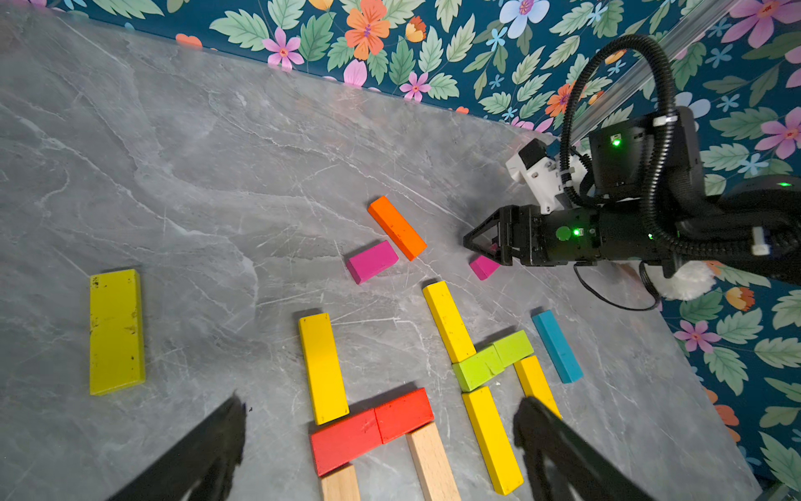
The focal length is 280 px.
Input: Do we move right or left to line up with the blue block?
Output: I'd say right.
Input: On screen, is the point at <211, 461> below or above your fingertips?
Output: In the 2D image, the point at <211, 461> is below the fingertips.
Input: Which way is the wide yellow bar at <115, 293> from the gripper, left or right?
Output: Confirmed: left.
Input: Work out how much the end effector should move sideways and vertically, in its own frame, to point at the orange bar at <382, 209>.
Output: The in-plane displacement from the gripper axis to the orange bar at <382, 209> amounts to 0.007 m to the left and 0.035 m down.
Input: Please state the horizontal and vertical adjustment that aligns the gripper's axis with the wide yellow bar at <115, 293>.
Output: Go 0.223 m to the left and 0.044 m down.
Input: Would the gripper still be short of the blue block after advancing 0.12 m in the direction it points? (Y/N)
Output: Y
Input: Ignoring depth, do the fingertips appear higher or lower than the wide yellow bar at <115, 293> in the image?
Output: In the image, the fingertips appear lower than the wide yellow bar at <115, 293>.
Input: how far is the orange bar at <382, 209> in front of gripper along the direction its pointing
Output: Around 0.297 m to go.
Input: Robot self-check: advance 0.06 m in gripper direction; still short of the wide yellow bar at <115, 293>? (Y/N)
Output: Y
